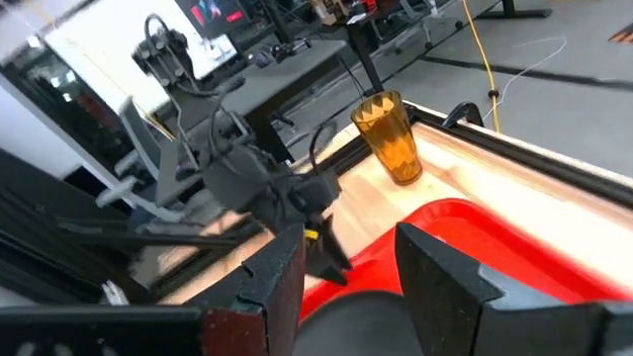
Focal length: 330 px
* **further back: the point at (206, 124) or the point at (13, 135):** The point at (13, 135)
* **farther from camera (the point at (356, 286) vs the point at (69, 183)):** The point at (69, 183)
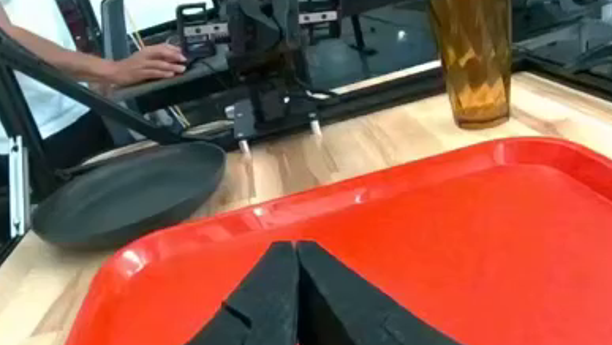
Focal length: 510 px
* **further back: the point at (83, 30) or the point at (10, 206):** The point at (83, 30)
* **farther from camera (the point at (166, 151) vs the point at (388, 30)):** The point at (388, 30)
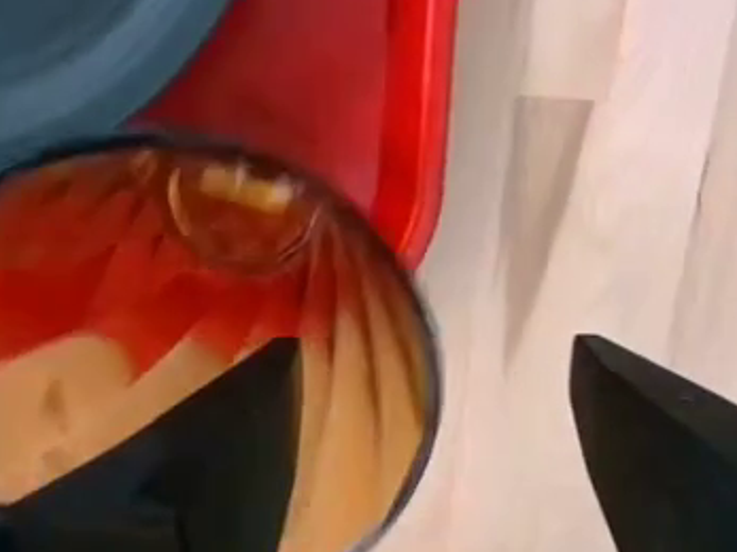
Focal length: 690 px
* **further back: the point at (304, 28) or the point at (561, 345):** The point at (561, 345)
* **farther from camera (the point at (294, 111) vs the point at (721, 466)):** The point at (294, 111)
